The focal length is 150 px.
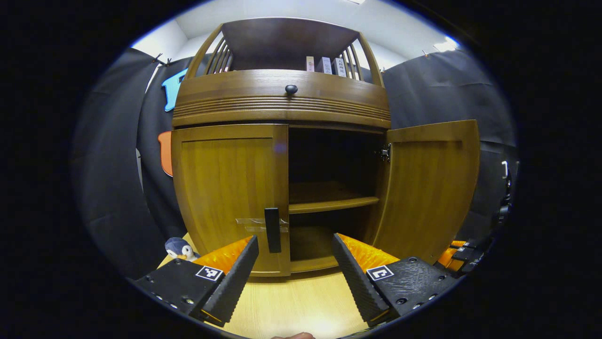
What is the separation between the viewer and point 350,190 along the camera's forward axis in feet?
1.515

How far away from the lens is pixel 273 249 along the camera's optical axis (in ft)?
1.014

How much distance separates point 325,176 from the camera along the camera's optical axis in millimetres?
688

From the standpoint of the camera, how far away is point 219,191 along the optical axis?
0.295 meters

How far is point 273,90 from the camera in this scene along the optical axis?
0.277 m

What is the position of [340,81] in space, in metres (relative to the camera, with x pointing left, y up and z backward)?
(-0.103, 0.255, -0.305)

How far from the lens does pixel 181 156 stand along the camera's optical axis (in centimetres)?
25.2

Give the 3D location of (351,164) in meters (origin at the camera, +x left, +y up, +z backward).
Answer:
(-0.198, 0.031, -0.547)

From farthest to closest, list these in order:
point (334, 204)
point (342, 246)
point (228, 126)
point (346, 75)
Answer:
point (346, 75) > point (334, 204) > point (228, 126) > point (342, 246)

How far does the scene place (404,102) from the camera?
74.1 centimetres

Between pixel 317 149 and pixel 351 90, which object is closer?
pixel 351 90

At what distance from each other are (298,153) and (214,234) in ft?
1.541

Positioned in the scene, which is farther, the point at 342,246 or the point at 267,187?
the point at 267,187

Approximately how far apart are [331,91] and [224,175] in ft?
1.065

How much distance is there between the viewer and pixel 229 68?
0.537 m

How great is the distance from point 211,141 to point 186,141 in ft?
0.207

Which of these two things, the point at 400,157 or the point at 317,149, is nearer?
the point at 400,157

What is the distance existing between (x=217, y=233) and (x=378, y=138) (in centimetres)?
52.3

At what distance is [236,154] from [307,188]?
11.65 inches

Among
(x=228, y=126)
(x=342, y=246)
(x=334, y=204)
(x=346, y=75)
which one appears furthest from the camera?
(x=346, y=75)

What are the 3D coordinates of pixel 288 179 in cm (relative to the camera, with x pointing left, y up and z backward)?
(2.5, -2.0, -32.0)

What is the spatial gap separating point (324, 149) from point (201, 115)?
0.516 meters

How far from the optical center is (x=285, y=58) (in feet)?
1.863
